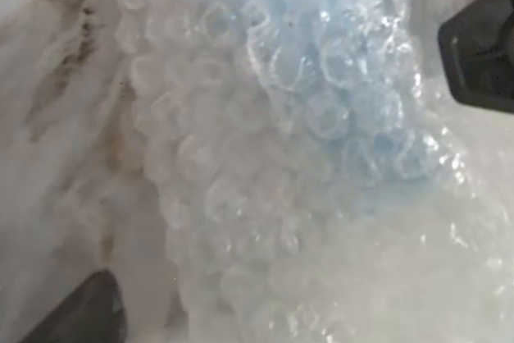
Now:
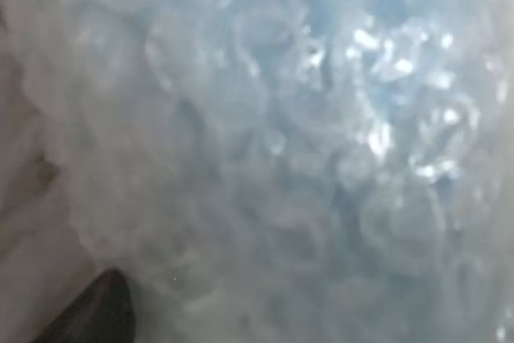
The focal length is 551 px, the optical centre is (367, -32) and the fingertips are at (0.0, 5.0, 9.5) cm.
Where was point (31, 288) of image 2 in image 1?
[57, 160]
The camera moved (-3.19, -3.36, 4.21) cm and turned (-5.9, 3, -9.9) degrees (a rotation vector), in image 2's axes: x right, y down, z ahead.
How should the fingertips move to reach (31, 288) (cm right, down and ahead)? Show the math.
In image 1: (57, 160)
Lens distortion: small
With the camera's turn undone = (57, 160) rotated by (5.9, -3, 9.9) degrees = (2, 45)
Parallax in y = 45 - 288 = -243 px
Pixels from centre = 45 - (-32) = 77 px
Depth = (focal length · move down - pixels from centre · move ahead) / parallax = (551 · (-3.36) - 77 · 4.21) / (-243) = (-1851.36 - 324.17) / (-243) = -2175.53 / (-243) = 9.0 cm
Right of the camera ≈ -5.5 cm
Down from the camera ≈ 4.8 cm
Offset = (right, down, depth) - fingertips = (-5.5, 4.8, 9.0) - (0.0, 5.0, 9.5) = (-5.5, -0.2, -0.5) cm
Is that point where the fingertips would close? no
